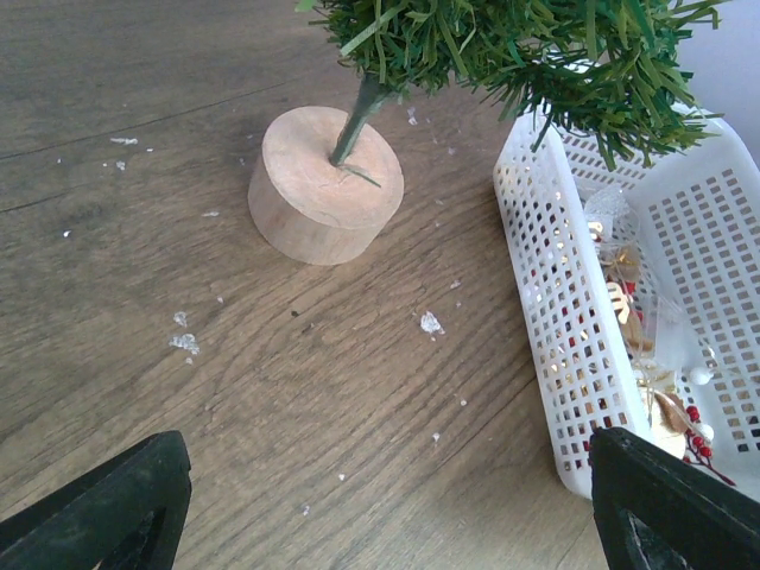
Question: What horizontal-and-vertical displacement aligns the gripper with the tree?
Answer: 6.5 centimetres to the right, 8.0 centimetres up

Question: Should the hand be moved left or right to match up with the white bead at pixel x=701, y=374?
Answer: Right

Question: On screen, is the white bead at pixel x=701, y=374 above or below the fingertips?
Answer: Above

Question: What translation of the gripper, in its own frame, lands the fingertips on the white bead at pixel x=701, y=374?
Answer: 27.8 centimetres to the right, 16.8 centimetres down, 26.6 centimetres forward

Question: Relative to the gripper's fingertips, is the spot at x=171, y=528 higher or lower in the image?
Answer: Lower

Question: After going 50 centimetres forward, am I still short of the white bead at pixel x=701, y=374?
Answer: No

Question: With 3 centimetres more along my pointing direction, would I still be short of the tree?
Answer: Yes

